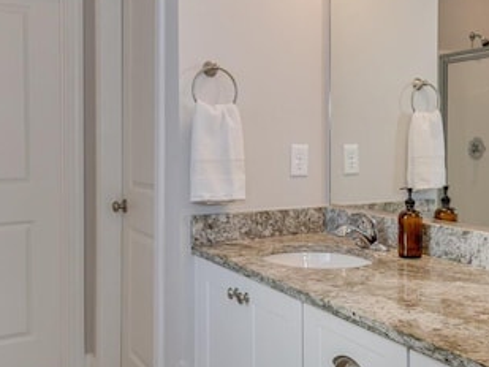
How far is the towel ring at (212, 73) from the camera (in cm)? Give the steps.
Opposite edges: (190, 86), (238, 86)
Real span ≈ 15.5 cm
Apparent span = 238 - 190 = 48 px
Focal length ≈ 580 px
Depth = focal length * real span / apparent span = 580 * 15.5 / 48 = 187.3 cm
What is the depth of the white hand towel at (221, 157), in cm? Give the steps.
Opposite edges: (218, 104), (217, 202)
Real span ≈ 31.3 cm
Apparent span = sqrt((218 - 217)^2 + (202 - 104)^2) = 98 px
Depth = focal length * real span / apparent span = 580 * 31.3 / 98 = 185.2 cm
